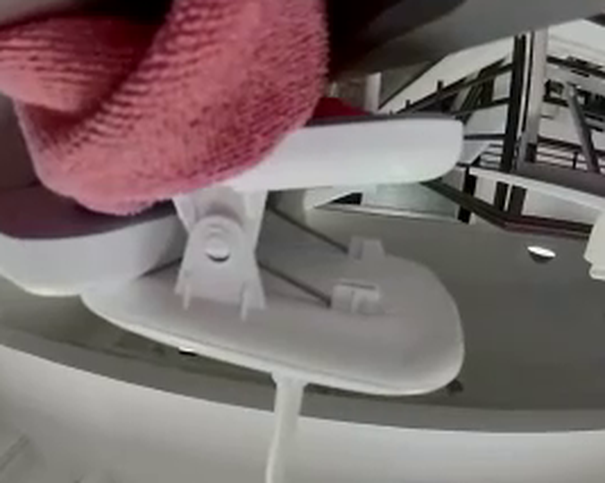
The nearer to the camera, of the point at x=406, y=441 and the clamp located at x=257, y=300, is the clamp located at x=257, y=300.
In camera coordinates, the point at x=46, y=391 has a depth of 191 centimeters.
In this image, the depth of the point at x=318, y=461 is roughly 179 centimeters.
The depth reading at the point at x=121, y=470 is 204 centimeters.
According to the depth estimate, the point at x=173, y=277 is 9 centimeters from the camera.
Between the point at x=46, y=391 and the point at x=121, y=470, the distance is 82 centimeters.
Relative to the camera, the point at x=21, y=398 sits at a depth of 199 centimeters.
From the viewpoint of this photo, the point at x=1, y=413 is 211 centimeters away.
